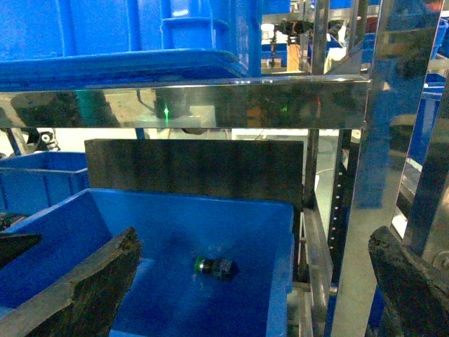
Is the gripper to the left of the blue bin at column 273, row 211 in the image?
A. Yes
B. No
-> A.
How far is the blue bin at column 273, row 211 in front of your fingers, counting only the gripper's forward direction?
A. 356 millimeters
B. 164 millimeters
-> A.
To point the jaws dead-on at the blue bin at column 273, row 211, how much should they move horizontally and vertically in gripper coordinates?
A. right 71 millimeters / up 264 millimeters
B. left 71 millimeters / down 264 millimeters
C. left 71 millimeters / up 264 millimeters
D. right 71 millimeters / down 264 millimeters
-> D.
